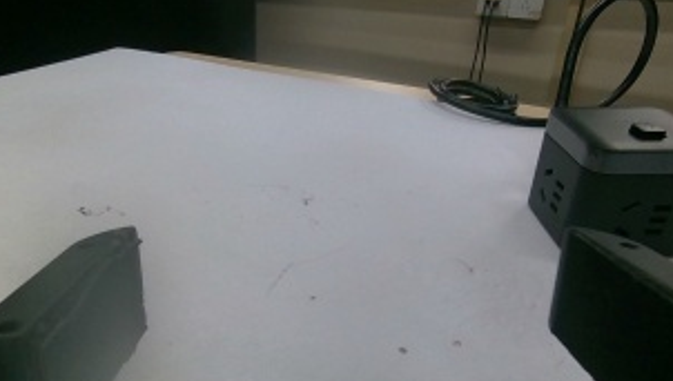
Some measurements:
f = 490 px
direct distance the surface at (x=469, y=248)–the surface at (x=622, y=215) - 6.9 cm
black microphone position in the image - Not found
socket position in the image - (x=629, y=177)
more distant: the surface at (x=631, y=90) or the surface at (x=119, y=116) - The surface at (x=631, y=90)
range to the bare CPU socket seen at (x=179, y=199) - Not found
